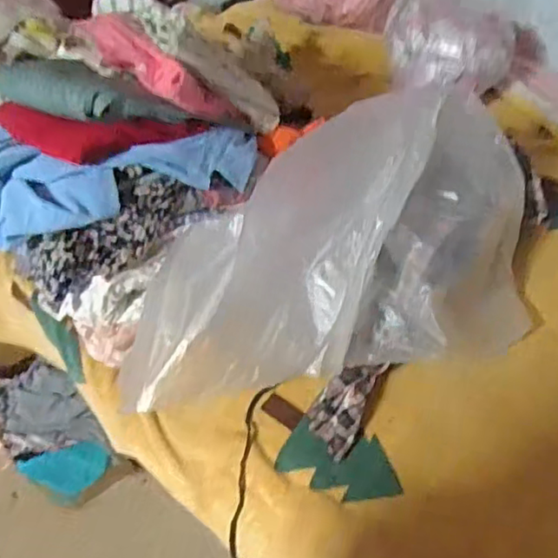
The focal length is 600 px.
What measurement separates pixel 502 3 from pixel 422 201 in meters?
0.692

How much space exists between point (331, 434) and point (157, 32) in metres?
0.558

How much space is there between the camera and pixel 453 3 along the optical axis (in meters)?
1.063

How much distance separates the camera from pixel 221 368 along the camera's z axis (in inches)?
27.20

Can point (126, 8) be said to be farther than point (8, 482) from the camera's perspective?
No

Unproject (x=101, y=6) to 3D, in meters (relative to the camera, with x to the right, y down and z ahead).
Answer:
(-0.234, -0.364, 0.852)

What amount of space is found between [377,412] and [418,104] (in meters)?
0.397

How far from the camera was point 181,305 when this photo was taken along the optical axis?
708 mm

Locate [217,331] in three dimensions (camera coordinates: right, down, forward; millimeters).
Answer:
(-68, 60, 690)

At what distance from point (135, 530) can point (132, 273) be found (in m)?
0.806

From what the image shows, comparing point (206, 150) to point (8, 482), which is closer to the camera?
point (206, 150)

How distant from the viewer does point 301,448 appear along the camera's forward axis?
2.511 ft

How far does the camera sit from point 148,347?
717 mm

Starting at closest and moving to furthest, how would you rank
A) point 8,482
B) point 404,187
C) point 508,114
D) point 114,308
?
point 404,187 → point 114,308 → point 508,114 → point 8,482

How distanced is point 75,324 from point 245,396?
26.1 centimetres

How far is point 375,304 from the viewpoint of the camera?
77.2 cm

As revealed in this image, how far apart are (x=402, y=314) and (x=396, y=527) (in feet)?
0.862

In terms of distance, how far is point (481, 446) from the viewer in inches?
29.25

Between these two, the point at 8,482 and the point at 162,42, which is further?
the point at 8,482

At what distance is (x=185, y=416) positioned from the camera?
2.654 ft

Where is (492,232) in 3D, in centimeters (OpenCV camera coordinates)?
(29.3, -6.4, 80.2)

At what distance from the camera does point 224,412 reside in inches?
31.50

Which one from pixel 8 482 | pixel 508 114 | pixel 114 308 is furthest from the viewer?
pixel 8 482
